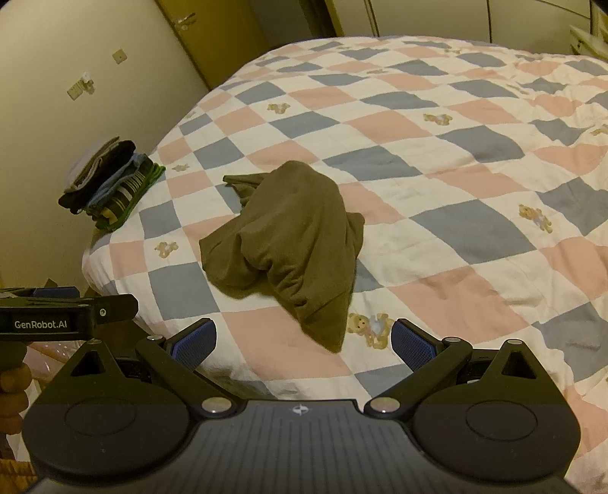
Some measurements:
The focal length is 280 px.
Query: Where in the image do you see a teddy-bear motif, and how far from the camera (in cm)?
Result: (371, 327), 27.6 centimeters
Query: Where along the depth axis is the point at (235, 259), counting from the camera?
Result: 32.4 centimeters
